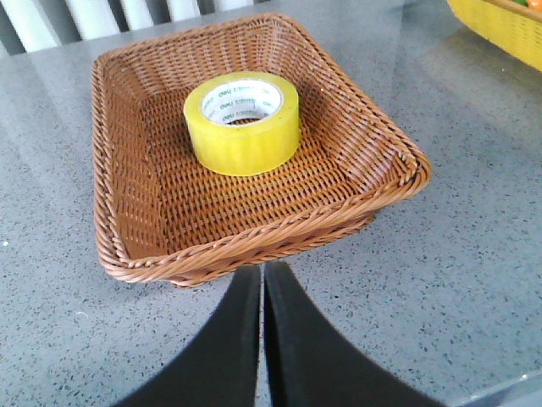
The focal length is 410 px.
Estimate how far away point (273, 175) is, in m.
0.393
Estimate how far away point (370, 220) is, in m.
0.348
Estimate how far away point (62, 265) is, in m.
0.352
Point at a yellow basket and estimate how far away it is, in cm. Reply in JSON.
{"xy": [509, 25], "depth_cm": 47.5}
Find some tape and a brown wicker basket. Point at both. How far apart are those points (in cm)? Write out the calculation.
Tape: at (251, 148), depth ≈ 37.0 cm
Brown wicker basket: at (178, 222), depth ≈ 35.8 cm
Offset across the image ≈ 9.0 cm
Depth offset = 37.0 - 35.8 = 1.2 cm
Distance = √(offset across the image² + depth offset²) = √(9.0² + 1.2²) = 9.1 cm
